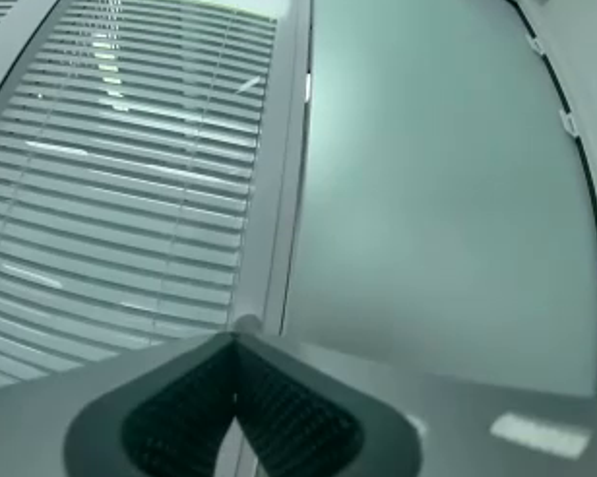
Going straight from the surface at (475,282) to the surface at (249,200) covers 0.36 meters.
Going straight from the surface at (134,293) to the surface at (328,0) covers 0.59 meters.
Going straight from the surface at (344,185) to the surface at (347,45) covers 0.26 meters.
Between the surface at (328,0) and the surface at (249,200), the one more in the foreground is the surface at (249,200).
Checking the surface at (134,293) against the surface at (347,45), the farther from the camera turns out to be the surface at (347,45).
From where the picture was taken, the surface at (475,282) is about 0.44 meters away.
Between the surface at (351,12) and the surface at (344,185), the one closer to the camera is the surface at (344,185).
